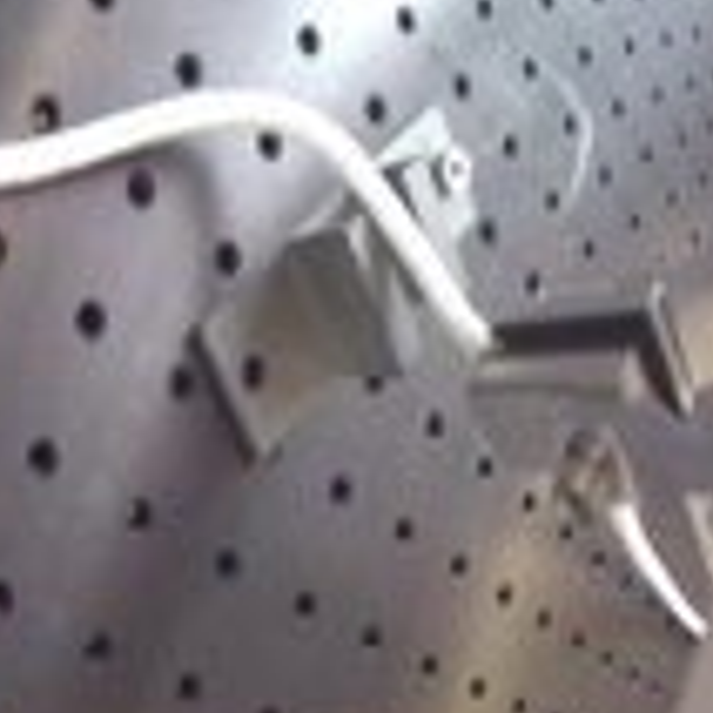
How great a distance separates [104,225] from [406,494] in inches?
4.00

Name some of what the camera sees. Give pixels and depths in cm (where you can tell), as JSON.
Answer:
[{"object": "grey fixture", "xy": [299, 332], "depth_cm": 17.3}, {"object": "cable", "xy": [110, 137]}]

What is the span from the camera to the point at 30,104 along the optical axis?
0.137 meters

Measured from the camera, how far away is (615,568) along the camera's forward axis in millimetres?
269

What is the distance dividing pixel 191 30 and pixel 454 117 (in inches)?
3.33

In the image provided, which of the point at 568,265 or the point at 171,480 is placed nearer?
the point at 171,480

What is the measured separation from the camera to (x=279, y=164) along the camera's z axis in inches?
6.78

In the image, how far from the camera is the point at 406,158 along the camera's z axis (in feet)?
0.535

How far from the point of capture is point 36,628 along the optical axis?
13.9 centimetres

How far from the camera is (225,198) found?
0.538ft

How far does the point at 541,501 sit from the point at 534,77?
0.362ft

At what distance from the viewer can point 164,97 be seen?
154mm

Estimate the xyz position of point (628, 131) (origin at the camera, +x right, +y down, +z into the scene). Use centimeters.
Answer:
(10.9, -6.9, 26.5)

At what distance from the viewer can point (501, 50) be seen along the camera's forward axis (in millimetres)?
219

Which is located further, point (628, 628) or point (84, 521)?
point (628, 628)

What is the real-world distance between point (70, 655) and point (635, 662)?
0.239 meters

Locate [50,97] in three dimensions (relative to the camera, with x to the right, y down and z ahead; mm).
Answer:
(-66, -42, 140)

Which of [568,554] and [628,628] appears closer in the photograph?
[568,554]
